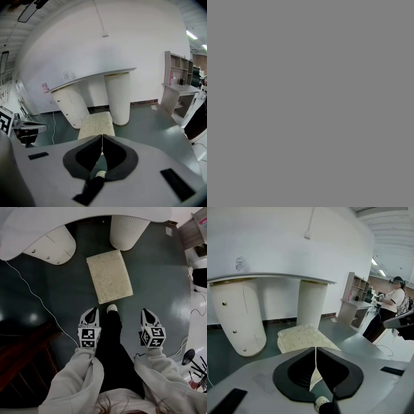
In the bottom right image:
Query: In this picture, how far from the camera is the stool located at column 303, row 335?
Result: 417 millimeters
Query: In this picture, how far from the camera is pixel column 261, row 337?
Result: 635 millimeters
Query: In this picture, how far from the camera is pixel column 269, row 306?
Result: 938 millimeters
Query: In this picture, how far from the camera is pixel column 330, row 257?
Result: 977 millimeters
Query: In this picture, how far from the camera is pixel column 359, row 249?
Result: 1117 millimeters
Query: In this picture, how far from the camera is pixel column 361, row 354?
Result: 722 millimeters
